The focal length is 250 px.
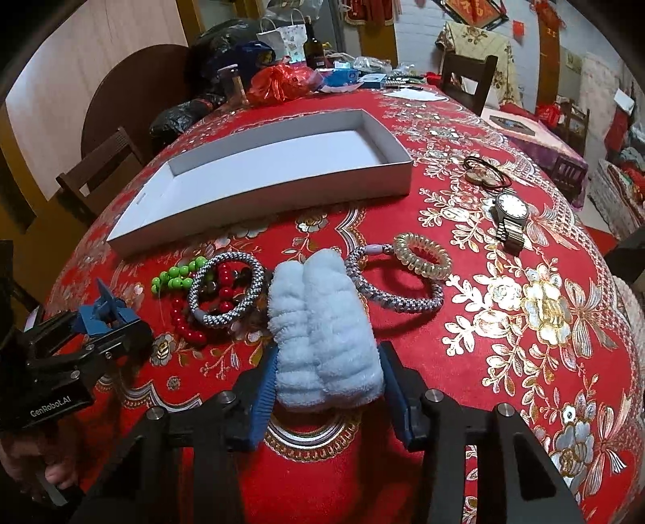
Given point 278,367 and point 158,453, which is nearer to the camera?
point 158,453

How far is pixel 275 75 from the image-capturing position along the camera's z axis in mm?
536

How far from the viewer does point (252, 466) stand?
0.100 meters

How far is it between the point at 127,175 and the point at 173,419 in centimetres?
109.6

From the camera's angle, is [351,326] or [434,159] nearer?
[351,326]

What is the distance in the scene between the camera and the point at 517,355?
11.0 centimetres

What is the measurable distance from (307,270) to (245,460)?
0.109 meters

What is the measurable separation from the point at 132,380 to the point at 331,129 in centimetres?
39.7

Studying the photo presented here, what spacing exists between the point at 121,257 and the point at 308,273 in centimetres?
27.2

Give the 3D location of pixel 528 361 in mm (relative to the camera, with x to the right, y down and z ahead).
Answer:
(122, 45, 106)

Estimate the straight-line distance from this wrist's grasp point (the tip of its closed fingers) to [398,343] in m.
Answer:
0.040

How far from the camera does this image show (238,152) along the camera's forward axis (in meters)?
0.341

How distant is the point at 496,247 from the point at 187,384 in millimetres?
241

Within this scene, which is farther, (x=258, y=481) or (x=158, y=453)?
(x=258, y=481)

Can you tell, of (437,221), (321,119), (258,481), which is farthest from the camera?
(321,119)

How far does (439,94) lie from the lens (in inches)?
20.16

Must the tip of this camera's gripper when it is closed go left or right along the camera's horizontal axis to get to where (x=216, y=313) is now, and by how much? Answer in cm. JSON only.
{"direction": "left", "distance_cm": 7.0}

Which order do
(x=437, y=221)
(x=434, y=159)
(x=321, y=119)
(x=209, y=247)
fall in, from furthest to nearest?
1. (x=321, y=119)
2. (x=434, y=159)
3. (x=209, y=247)
4. (x=437, y=221)

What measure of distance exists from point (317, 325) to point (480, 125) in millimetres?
499

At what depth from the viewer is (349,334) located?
10.1 centimetres

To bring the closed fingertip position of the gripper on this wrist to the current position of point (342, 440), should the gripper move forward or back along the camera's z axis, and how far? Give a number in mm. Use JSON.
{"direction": "back", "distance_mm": 25}

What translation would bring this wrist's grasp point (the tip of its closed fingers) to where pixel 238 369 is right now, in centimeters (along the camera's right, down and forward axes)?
(-5.1, 1.2, 0.5)

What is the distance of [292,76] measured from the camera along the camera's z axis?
547 mm

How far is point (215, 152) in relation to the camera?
0.334 meters

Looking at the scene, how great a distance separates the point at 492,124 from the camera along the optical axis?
3.785ft

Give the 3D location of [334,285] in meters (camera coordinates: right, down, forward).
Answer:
(0.005, 0.000, 0.120)

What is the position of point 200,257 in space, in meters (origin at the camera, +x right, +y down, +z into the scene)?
(-0.097, -0.022, 0.176)
